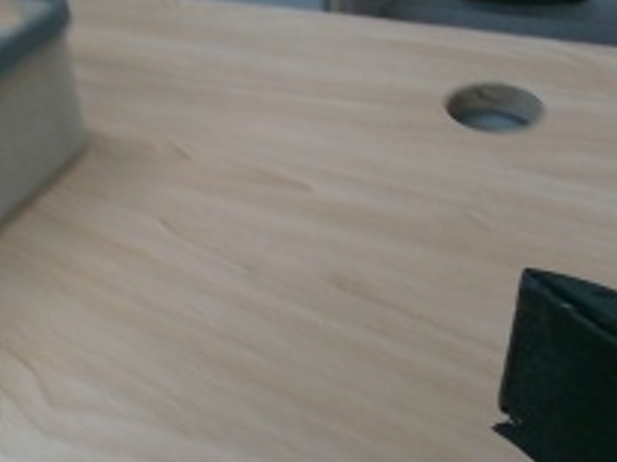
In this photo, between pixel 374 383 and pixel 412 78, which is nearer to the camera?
pixel 374 383

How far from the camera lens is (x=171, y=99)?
395 millimetres

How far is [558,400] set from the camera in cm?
8.8

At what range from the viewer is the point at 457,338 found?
0.849 ft

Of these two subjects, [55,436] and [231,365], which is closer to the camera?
[55,436]

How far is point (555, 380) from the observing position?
89 millimetres

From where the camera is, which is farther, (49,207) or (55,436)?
(49,207)

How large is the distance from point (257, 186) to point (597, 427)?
10.18 inches

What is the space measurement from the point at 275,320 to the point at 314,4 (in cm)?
132.9

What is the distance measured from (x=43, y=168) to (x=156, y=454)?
174mm

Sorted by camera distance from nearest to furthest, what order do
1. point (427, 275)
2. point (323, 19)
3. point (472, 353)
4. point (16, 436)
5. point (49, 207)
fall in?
point (16, 436)
point (472, 353)
point (427, 275)
point (49, 207)
point (323, 19)

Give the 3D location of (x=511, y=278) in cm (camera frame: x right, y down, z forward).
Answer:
(8.0, 2.0, 28.2)

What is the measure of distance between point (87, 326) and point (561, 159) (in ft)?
0.780

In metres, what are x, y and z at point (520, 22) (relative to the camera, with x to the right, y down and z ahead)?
(0.482, -0.487, 1.654)

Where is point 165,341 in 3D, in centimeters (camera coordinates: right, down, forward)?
(-5.8, 4.5, 25.6)

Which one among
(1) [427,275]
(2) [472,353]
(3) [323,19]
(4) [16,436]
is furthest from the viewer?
(3) [323,19]

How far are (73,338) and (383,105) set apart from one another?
8.63 inches

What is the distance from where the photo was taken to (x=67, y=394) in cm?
23.5

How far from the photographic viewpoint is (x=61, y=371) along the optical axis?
244 millimetres

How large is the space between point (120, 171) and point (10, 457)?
0.171 metres

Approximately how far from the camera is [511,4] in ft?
5.666

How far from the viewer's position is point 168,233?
30.4 centimetres

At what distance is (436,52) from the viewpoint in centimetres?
42.7
